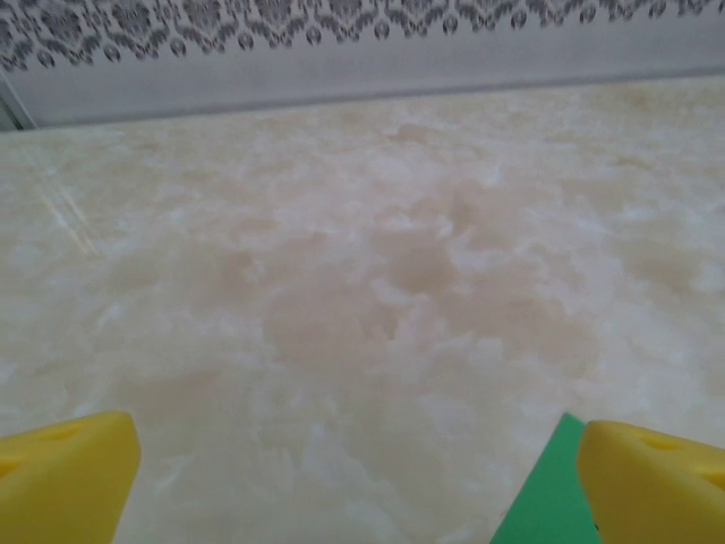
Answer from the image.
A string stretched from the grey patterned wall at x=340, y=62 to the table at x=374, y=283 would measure 248 mm.
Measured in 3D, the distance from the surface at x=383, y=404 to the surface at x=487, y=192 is 163 mm.
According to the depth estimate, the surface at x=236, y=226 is 288 mm from the camera.
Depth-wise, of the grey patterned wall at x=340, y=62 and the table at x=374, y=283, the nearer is the table.
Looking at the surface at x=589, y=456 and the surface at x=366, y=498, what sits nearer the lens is the surface at x=589, y=456.
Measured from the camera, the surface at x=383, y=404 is 203 mm away.
